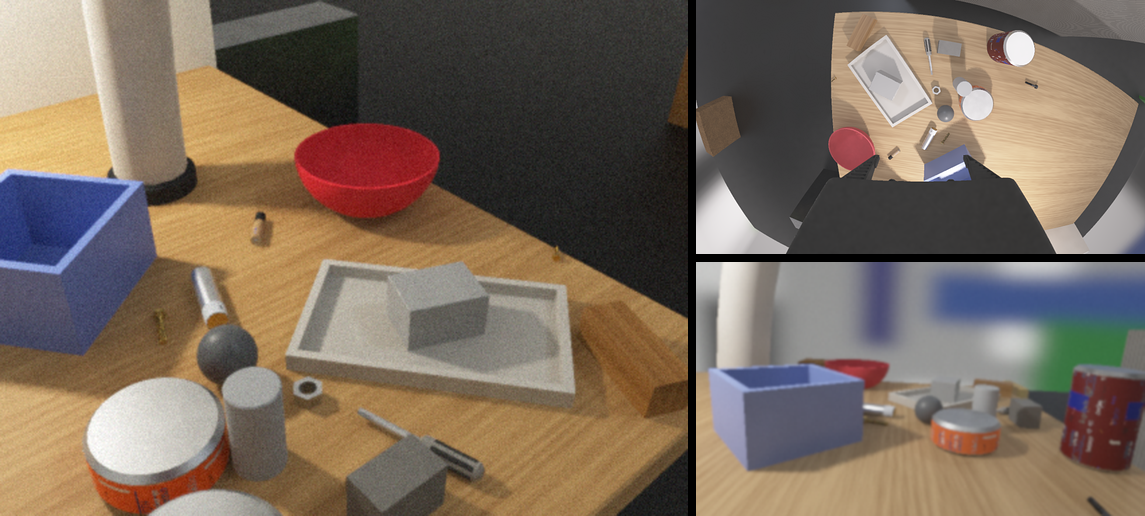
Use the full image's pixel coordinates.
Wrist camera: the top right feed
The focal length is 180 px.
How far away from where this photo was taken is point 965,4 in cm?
100.4

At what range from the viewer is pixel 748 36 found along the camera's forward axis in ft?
3.443

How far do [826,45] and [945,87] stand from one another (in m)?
1.202

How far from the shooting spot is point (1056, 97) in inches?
16.37

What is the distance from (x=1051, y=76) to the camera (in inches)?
15.45

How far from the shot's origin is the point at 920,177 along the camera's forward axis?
546 mm

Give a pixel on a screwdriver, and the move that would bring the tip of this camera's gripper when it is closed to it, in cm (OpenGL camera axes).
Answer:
[928, 52], offset (1.8, 20.0, -22.3)

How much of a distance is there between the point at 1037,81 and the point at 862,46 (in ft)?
1.539

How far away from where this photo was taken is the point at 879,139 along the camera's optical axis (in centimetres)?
49.5

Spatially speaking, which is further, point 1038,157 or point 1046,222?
point 1046,222

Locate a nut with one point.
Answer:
[937, 92]

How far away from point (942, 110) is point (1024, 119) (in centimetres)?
25.2

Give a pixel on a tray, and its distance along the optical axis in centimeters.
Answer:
[897, 67], 40.9 centimeters

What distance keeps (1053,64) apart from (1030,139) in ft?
0.784

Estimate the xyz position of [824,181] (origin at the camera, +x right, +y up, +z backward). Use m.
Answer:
(-0.925, -0.520, -1.486)

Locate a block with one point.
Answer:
(886,85)

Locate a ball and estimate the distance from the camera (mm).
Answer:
(945, 113), 412 mm

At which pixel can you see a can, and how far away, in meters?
(977, 103), 0.405 meters

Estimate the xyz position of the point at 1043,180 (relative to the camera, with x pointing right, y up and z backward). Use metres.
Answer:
(0.474, -0.205, -0.545)

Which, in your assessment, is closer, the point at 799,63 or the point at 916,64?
the point at 916,64

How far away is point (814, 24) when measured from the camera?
1071 mm

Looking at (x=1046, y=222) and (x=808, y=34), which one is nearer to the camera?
(x=1046, y=222)

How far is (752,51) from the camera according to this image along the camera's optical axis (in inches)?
44.32
